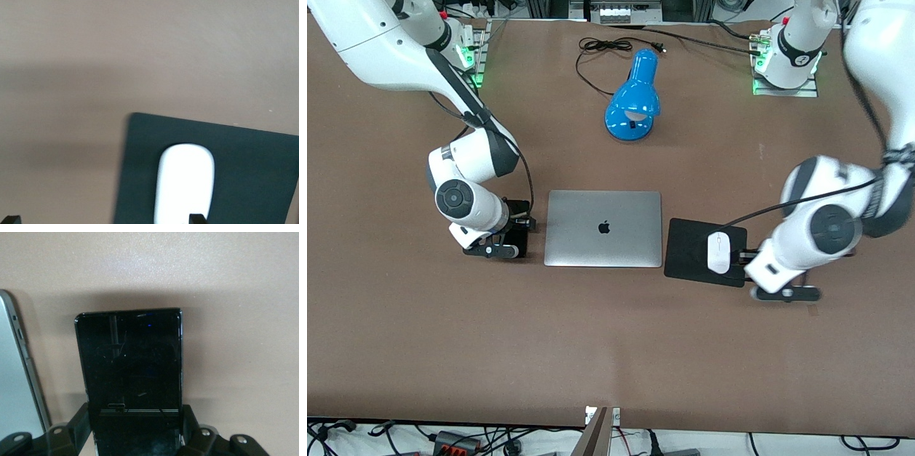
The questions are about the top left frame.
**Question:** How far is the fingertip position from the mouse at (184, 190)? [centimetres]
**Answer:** 16.6

